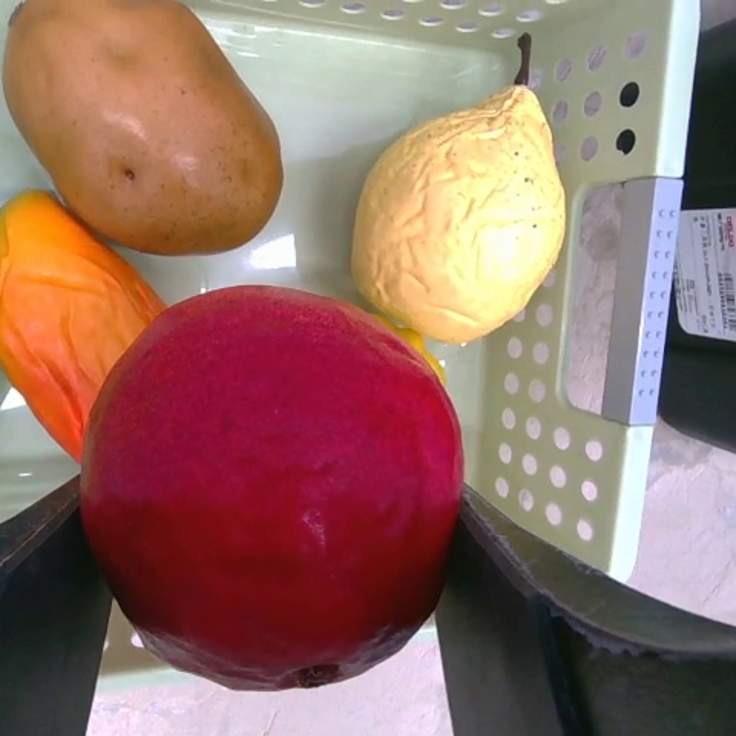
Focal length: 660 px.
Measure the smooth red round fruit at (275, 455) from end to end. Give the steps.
Real span ≈ 6.6 cm
Endpoints: (228, 685), (309, 294)
Span in pixels = √((309 − 228)² + (685 − 294)²) = 399 px
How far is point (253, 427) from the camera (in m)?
0.10
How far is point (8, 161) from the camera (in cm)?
21.8
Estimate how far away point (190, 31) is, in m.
0.18
